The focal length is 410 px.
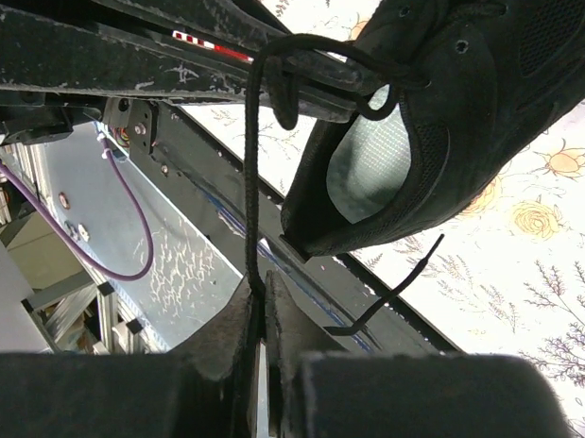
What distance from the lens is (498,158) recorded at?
0.183 metres

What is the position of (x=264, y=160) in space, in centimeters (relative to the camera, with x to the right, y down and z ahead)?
(-2.6, -5.3, 37.4)

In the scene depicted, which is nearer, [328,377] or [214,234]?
[328,377]

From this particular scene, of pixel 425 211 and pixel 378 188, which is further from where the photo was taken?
pixel 378 188

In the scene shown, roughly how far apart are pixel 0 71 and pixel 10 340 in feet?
7.721

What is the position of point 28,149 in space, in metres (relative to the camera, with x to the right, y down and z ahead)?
(-0.574, -0.151, 0.850)

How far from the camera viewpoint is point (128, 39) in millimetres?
101

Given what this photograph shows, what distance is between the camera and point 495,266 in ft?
0.889

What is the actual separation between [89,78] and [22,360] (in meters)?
0.089

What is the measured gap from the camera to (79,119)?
0.486m

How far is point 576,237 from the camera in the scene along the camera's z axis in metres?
0.234

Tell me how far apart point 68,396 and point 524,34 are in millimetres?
167

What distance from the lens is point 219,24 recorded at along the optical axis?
0.106m

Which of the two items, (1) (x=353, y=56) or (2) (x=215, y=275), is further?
(2) (x=215, y=275)

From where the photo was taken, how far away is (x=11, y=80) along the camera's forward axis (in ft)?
0.305

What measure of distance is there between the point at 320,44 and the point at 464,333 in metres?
0.260

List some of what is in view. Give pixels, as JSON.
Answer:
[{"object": "tight lace strand", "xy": [249, 182]}]

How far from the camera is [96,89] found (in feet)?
0.339
